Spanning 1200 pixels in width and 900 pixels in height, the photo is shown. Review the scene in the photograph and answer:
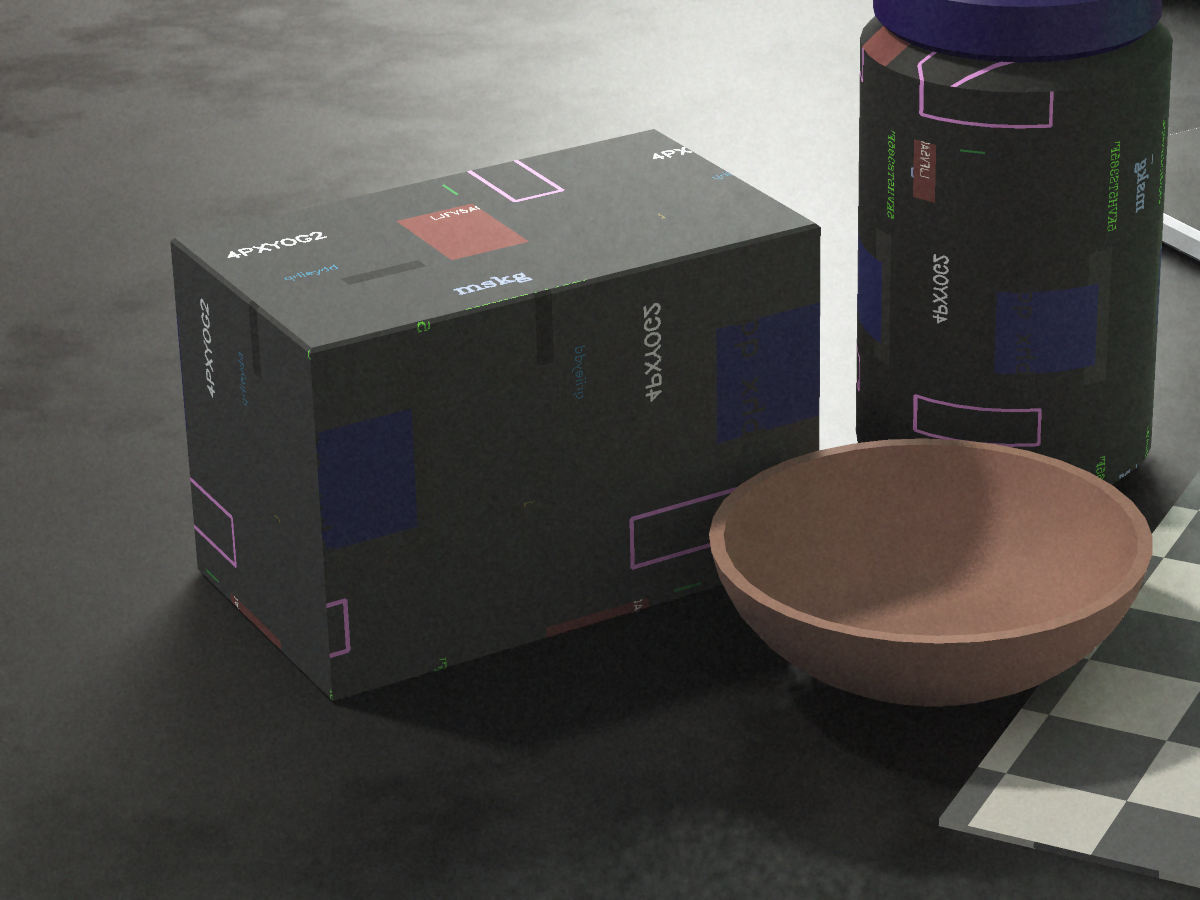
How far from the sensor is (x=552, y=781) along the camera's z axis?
2.225 feet

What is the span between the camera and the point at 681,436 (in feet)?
2.385

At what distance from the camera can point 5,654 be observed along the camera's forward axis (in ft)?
2.392

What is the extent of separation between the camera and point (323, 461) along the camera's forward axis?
26.91 inches

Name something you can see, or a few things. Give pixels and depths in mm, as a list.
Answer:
- bowl (930, 566): 739 mm

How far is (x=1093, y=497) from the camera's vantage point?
0.723 m

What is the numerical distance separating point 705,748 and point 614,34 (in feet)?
1.417

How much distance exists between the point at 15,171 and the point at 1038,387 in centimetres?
35.2

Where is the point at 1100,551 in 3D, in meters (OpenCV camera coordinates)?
(0.104, 0.021, 0.719)

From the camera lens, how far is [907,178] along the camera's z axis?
0.748 meters

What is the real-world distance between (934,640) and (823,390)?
0.593 ft

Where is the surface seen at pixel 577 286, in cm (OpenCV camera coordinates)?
(-0.5, -3.3, 69.9)

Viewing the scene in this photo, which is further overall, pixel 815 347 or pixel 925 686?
pixel 815 347

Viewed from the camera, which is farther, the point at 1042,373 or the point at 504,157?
the point at 504,157

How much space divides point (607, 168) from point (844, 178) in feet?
0.716

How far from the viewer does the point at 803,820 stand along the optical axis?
0.663 meters

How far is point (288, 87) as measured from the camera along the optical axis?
1.039m
